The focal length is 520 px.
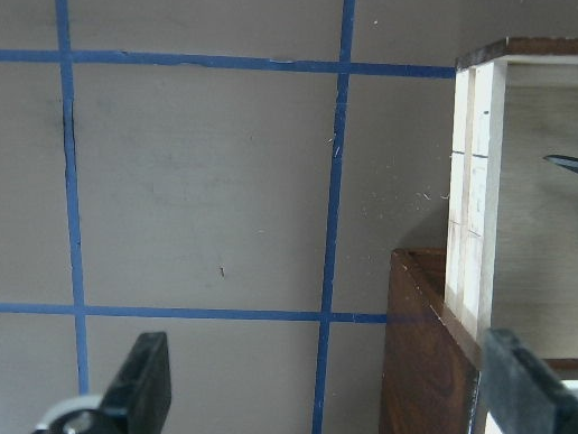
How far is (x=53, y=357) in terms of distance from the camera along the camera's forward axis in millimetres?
519

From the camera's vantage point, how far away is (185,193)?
478 millimetres

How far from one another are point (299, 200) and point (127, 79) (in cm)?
18.5

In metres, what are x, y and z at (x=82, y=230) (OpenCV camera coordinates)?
(-0.191, 0.012, 0.485)

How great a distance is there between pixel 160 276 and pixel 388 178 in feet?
0.76

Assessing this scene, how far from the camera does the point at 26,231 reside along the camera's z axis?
48.3cm

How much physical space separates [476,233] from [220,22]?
0.27m

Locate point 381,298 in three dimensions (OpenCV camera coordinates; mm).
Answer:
(90, 80, 512)

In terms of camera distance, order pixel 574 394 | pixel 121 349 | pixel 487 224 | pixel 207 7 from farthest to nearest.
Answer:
pixel 121 349 > pixel 207 7 > pixel 487 224 > pixel 574 394

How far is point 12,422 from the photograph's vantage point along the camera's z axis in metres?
0.54

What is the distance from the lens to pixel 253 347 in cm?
52.2

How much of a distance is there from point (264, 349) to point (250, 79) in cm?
26.1

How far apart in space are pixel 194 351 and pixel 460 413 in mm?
284

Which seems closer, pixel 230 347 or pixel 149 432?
pixel 149 432

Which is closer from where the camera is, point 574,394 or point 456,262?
point 574,394

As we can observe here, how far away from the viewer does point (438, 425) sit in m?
0.36

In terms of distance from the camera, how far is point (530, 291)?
37.7 centimetres

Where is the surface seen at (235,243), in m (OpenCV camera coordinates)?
(-0.050, 0.025, 0.493)

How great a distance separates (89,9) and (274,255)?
267 millimetres

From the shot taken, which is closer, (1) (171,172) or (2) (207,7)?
(2) (207,7)

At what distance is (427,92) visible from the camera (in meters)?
0.46

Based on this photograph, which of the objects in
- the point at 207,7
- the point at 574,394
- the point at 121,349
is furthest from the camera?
the point at 121,349

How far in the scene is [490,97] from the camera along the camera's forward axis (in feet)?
1.01
